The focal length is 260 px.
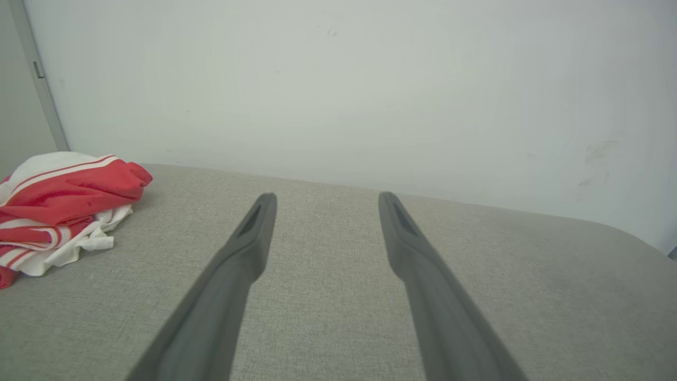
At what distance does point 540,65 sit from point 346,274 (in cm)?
63.4

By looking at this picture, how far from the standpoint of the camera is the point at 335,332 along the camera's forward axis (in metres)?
0.227

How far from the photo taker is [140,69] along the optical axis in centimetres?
56.2

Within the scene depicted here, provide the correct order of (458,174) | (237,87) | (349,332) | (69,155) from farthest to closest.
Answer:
1. (458,174)
2. (237,87)
3. (69,155)
4. (349,332)

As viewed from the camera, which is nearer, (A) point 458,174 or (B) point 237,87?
(B) point 237,87

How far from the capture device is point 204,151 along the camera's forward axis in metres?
0.656

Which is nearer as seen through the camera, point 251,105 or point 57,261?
point 57,261

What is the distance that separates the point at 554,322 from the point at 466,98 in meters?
0.478

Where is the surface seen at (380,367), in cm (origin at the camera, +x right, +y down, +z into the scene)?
(3.7, 15.1, 20.8)

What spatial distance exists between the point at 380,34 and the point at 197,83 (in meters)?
0.417

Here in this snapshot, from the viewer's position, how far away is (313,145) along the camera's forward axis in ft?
2.116

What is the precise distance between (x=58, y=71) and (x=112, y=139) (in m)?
0.183

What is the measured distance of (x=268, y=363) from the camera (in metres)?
0.199

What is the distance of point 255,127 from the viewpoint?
624mm

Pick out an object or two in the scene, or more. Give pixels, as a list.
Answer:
- grey upright strip (40,79)

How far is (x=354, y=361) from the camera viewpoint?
20.9cm

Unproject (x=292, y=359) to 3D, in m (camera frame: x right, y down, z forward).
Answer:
(-0.035, 0.141, 0.204)

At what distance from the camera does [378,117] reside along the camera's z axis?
61.0 centimetres
